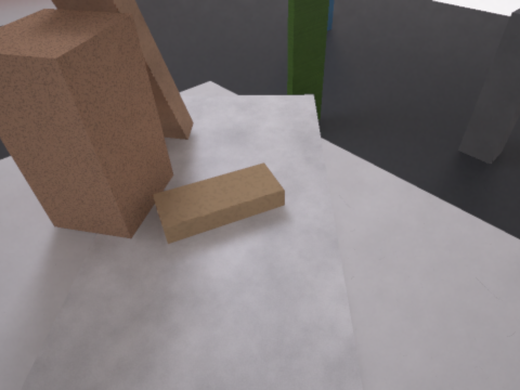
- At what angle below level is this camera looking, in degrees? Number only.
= 42
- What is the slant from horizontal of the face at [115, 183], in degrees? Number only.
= 89
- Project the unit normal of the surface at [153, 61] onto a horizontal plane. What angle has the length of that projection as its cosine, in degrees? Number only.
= 1
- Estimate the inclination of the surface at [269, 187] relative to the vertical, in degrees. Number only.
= 89
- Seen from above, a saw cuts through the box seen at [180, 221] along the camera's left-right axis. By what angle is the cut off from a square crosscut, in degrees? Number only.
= 69
